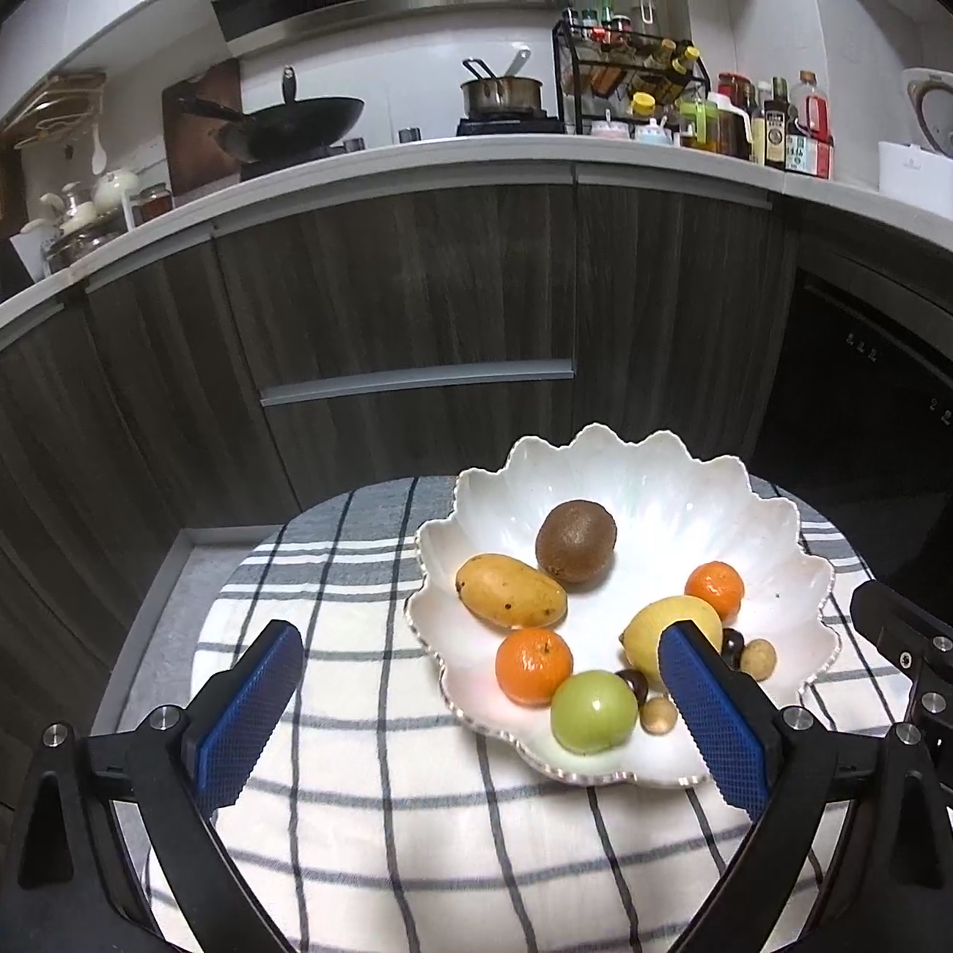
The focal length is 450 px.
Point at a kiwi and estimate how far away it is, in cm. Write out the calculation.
Position in the image: (575, 541)
Edge pixels: (537, 535), (614, 554)
Span in the image = √((614 - 537)² + (554 - 535)²) = 79 px
Real span ≈ 5.7 cm
Depth = focal length · real span / span in the image = 450 · 5.7 / 79 = 32.5 cm
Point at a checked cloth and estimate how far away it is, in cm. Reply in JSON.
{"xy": [377, 829], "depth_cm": 20.7}
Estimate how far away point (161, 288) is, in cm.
60.3
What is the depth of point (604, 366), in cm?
75.7
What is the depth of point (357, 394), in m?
0.782
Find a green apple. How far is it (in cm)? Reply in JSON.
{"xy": [593, 712], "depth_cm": 21.2}
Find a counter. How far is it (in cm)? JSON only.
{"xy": [487, 158], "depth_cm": 50.8}
